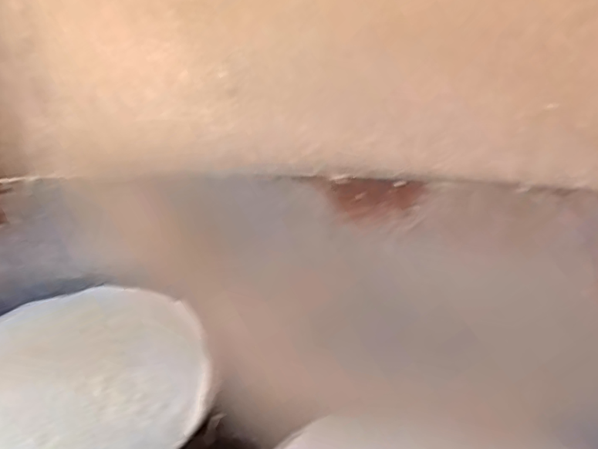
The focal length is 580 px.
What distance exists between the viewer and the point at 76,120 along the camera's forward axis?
1026 mm

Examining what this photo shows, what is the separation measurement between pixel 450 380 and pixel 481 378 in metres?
0.043

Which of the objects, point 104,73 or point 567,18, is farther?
point 104,73

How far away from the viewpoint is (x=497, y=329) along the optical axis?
84.7 cm

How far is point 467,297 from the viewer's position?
33.27 inches

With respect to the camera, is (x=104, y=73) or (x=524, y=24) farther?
(x=104, y=73)

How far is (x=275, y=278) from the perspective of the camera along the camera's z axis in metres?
0.901

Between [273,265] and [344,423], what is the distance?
1.149 feet

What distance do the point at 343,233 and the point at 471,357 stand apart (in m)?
0.254

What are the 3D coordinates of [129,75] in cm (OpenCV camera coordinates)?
(-27.5, -24.0, 92.6)

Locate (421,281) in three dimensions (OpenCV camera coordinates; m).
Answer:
(0.172, 0.082, 0.857)

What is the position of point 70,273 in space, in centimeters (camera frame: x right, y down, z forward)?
(-37.4, 8.0, 91.2)

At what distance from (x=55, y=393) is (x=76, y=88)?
1.864ft

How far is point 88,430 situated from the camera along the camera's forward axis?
1.919ft

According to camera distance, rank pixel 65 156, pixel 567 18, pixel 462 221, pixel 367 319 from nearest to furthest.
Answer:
pixel 567 18, pixel 462 221, pixel 367 319, pixel 65 156

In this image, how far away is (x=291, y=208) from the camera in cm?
87.2

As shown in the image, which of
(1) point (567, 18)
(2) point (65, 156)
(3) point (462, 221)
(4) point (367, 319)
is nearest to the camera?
(1) point (567, 18)

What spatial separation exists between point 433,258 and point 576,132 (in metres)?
0.230

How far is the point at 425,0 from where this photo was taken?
738 mm

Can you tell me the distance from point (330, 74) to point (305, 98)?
5.1 centimetres

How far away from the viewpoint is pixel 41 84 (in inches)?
39.08

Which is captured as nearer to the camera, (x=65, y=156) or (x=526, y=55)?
(x=526, y=55)

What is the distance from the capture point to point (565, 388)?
847mm
